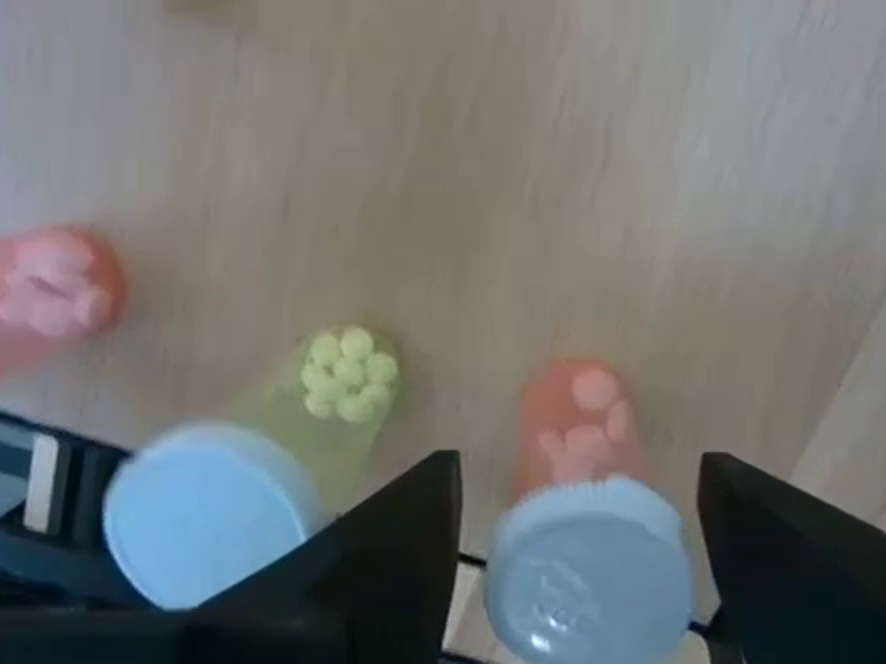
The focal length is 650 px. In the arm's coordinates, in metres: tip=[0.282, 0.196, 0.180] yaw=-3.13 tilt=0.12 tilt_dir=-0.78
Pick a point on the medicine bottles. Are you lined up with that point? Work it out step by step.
Medicine bottles: at (577, 523)
Spot straight below the gripper: (583, 479)
Offset right in the picture ≈ -0.001 m
Offset up in the picture ≈ 0.008 m (measured parallel to the ground, though from here the point appears below the landing spot)
Picture right, in the arm's axes = (cos(yaw), sin(yaw)) = (cos(-3.13), sin(-3.13)) = (-1.000, -0.012)
Picture up, in the arm's axes = (-sin(yaw), cos(yaw)) = (0.012, -1.000)
Move = offset right × picture right + offset up × picture up = -0.001 × (-1.000, -0.012) + 0.008 × (0.012, -1.000) = (0.001, -0.008) m
Goal = tip + move = (0.282, 0.196) + (0.001, -0.008) = (0.283, 0.188) m
Distance to move = √(0.001² + (-0.008)²) = 0.008 m
Lined up (within 0.02 m)? 0.008 < 0.02, so yes
